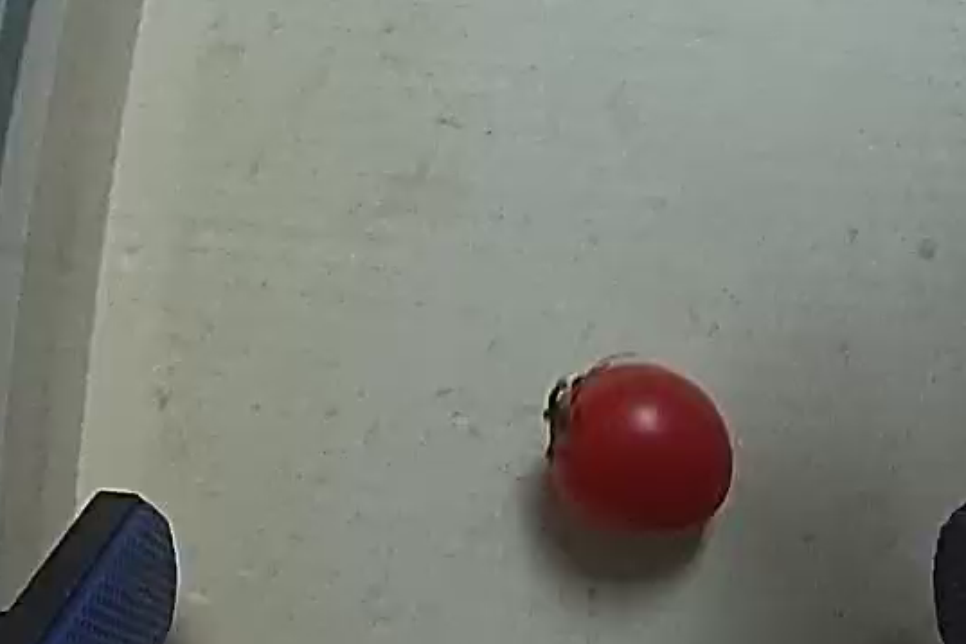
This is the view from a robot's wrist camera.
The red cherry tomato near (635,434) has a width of 2.0 centimeters.
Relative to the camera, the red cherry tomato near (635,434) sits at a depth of 11.7 centimeters.
